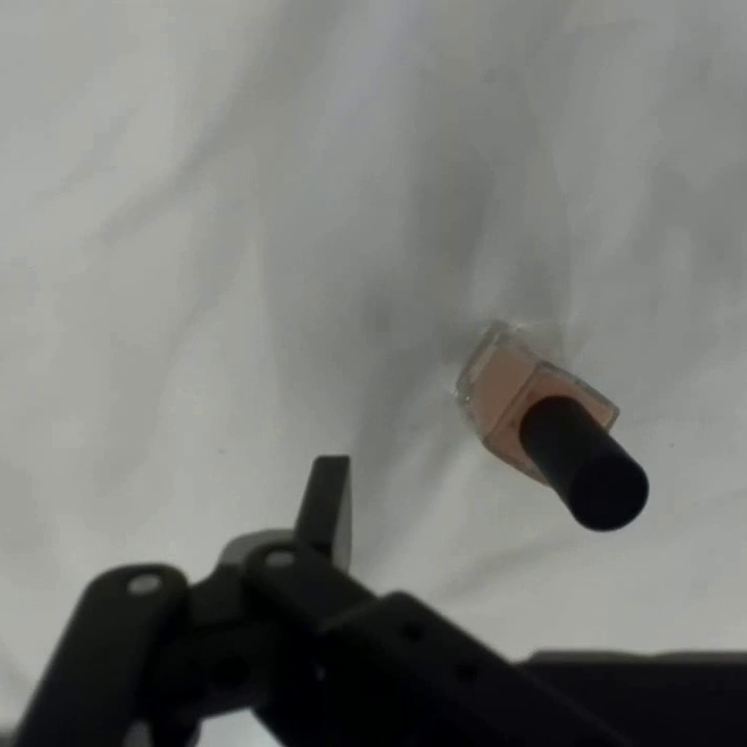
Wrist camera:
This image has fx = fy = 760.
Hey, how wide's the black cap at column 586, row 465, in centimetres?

Around 1.7 centimetres.

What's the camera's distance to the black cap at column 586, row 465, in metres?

Around 0.163 metres.

